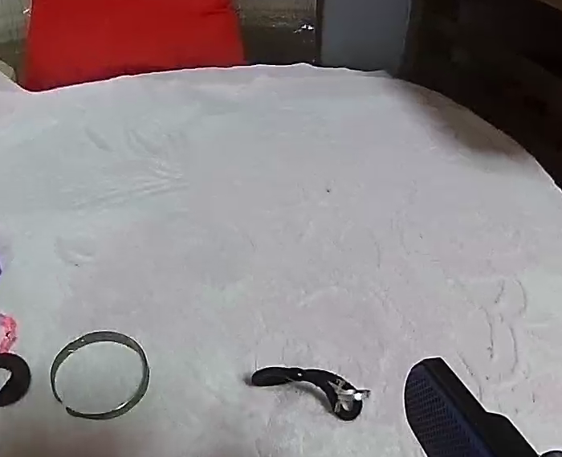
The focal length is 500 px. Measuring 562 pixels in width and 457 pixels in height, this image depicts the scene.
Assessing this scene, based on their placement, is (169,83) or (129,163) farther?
(169,83)

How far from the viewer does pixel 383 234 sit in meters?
0.412

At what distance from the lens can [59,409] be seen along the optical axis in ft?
0.851

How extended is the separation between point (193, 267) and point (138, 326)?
0.068 m

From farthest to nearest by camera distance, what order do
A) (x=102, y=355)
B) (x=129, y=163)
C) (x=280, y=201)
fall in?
(x=129, y=163) → (x=280, y=201) → (x=102, y=355)

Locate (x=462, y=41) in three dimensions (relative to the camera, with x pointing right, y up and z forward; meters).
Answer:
(0.405, 0.392, 0.963)

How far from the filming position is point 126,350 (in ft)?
0.982

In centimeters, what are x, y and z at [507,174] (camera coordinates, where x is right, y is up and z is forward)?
(25.3, 5.7, 50.7)

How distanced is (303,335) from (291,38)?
88.3cm

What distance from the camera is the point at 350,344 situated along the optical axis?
0.317m

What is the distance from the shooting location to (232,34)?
855 millimetres

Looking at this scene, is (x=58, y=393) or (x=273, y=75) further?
(x=273, y=75)

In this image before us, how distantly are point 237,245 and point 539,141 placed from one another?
69.9 cm

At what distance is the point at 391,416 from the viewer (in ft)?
0.901

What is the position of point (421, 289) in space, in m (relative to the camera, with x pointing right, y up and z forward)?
(0.107, -0.046, 0.362)

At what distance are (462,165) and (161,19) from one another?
0.581m

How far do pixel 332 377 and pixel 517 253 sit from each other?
0.731 ft

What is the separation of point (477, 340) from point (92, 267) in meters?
0.290

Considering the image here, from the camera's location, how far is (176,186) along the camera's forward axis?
0.451 m

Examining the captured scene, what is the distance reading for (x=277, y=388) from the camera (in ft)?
0.944

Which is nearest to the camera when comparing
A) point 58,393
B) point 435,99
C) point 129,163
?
point 58,393

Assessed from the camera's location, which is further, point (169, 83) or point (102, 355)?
point (169, 83)

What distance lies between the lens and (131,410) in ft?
0.870
